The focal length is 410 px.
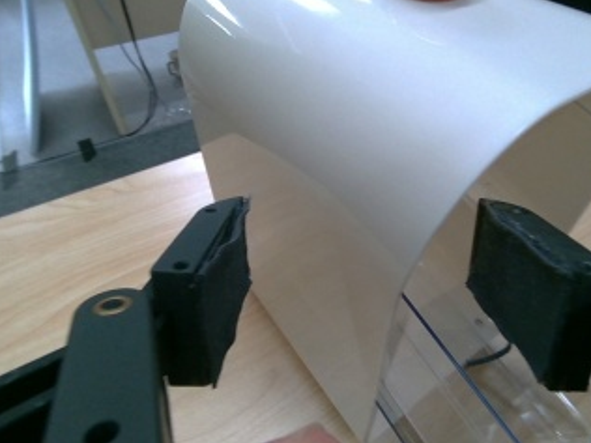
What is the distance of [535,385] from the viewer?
25.0 cm

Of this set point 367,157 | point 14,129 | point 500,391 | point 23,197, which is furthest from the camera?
point 14,129

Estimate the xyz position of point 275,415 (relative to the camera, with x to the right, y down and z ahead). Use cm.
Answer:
(-1.2, 11.9, 24.9)

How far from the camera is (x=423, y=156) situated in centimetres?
10.5

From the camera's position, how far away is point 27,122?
167.0 centimetres

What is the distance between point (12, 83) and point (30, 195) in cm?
85.2

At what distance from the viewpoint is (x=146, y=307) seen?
0.234 ft

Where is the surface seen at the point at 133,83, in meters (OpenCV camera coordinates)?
(-0.690, -0.594, 1.780)

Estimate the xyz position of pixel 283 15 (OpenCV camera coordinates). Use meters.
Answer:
(-0.004, -0.071, 0.141)

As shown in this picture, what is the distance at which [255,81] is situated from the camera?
14.5 cm

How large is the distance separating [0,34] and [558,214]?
2.899 meters

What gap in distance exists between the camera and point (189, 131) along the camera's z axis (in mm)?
1606

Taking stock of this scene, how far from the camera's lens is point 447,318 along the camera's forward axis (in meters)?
0.284

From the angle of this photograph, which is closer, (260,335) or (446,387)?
(446,387)

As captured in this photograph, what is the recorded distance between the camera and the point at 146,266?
1.093 feet

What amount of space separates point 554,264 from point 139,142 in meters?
1.659

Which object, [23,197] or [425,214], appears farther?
[23,197]

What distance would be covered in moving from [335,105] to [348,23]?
30mm

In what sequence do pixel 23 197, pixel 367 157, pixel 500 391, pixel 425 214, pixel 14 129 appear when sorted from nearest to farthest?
pixel 425 214, pixel 367 157, pixel 500 391, pixel 23 197, pixel 14 129

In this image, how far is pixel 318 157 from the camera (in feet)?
0.423

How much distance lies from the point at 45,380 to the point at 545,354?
3.45 inches

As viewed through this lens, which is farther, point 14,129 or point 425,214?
point 14,129

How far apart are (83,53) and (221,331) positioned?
2.412m
